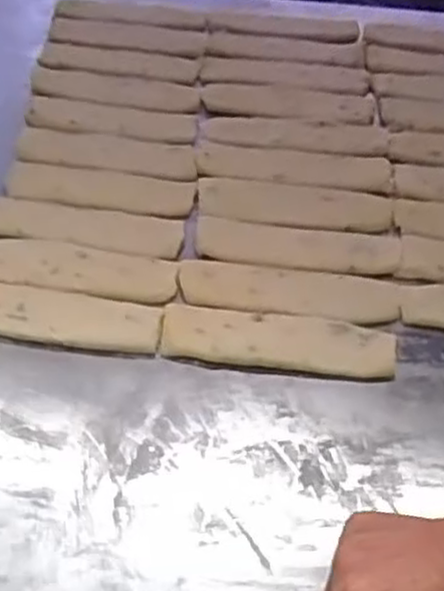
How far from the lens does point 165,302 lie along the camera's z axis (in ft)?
2.167

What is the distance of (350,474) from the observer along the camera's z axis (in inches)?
21.65

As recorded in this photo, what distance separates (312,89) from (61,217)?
358 millimetres

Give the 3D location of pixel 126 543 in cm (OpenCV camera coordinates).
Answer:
(-6.6, 17.2, 50.5)

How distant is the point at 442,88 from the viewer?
92.1cm

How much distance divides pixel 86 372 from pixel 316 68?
52.7 cm

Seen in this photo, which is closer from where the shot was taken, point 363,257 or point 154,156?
point 363,257

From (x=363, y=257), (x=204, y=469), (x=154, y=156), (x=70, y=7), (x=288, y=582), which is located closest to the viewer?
(x=288, y=582)

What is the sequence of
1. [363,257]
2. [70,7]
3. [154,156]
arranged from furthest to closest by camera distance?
[70,7] > [154,156] > [363,257]

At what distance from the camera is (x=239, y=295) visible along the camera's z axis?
2.176ft

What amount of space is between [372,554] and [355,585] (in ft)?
0.083

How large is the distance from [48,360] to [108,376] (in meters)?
0.052

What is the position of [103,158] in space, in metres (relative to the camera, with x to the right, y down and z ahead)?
(-0.124, -0.143, 0.798)

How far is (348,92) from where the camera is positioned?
0.907 metres

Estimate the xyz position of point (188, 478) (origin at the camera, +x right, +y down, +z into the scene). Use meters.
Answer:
(-0.025, 0.135, 0.541)

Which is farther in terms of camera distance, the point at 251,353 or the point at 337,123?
the point at 337,123

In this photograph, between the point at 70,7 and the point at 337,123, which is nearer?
the point at 337,123

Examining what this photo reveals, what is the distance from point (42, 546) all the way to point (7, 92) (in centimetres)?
62.4

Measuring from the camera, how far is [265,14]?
1034 mm

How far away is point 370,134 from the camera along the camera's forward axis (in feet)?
2.781

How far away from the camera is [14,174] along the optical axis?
30.23 inches

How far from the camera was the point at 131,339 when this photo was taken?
24.60 inches

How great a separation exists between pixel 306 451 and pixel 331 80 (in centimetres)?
52.9
